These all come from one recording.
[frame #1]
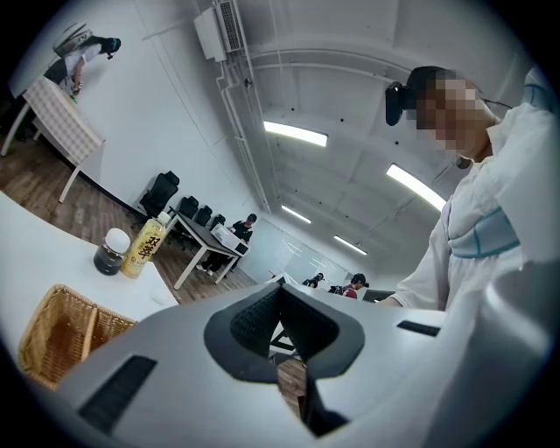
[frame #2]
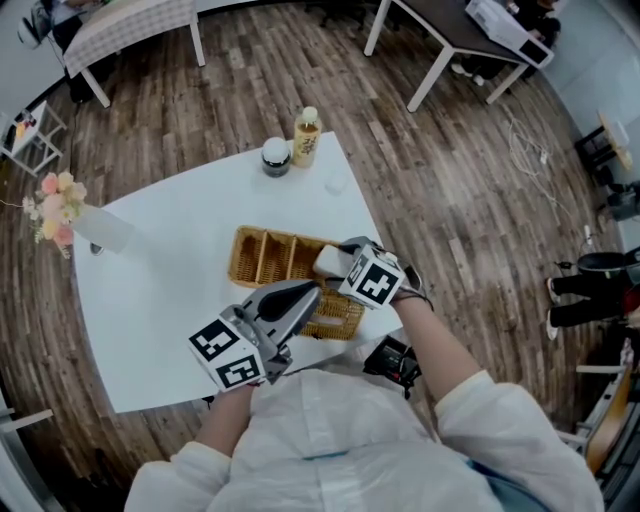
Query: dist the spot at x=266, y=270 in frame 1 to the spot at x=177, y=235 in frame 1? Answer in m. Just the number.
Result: 3.26
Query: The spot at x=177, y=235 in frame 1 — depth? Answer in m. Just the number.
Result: 2.65
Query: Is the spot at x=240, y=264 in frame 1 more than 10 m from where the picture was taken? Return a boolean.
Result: False
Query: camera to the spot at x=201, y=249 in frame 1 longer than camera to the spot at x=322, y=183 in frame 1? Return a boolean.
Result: False
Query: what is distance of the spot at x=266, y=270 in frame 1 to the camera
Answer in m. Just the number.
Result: 4.81
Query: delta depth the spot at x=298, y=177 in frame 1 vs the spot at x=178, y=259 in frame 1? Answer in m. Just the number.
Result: 2.19
